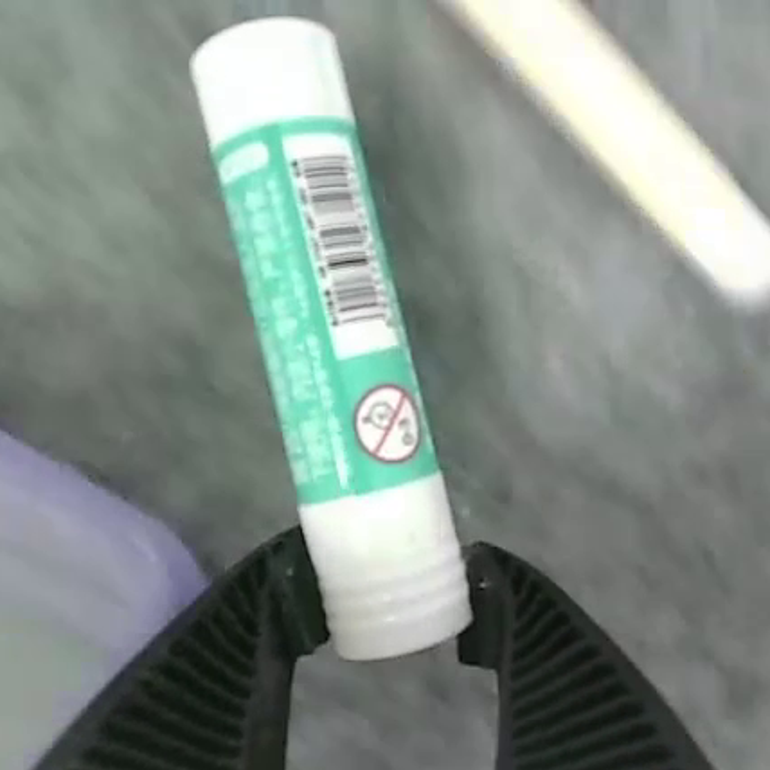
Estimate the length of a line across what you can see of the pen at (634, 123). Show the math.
Real size ≈ 1.4 cm
Endpoints: (593, 163), (662, 98)
Apparent size = sqrt((662 - 593)^2 + (163 - 98)^2) = 95 px
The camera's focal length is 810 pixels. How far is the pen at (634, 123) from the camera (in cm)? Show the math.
Distance = focal length * real size / apparent size = 810 * 1.4 / 95 = 11.9 cm
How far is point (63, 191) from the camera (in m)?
0.121
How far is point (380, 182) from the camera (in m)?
0.123
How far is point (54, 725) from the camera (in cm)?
13.8
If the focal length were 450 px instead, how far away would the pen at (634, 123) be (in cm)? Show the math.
Distance = focal length * real size / apparent size = 450 * 1.4 / 95 = 6.6 cm
